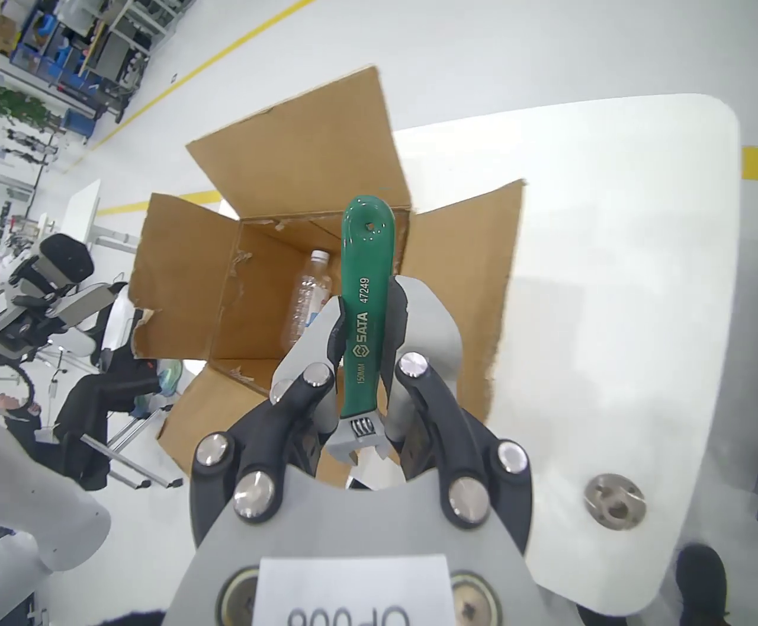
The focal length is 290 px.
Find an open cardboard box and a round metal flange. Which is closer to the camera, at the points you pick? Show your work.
Open cardboard box: at (176, 280), depth: about 39.6 cm
Round metal flange: at (615, 502), depth: about 26.3 cm
Compare the depths: 26.3 < 39.6
Closer to the camera: round metal flange
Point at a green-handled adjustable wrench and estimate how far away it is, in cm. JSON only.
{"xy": [365, 295], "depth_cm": 12.1}
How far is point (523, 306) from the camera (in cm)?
35.7
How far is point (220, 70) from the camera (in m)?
2.354
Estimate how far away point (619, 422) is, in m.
0.287
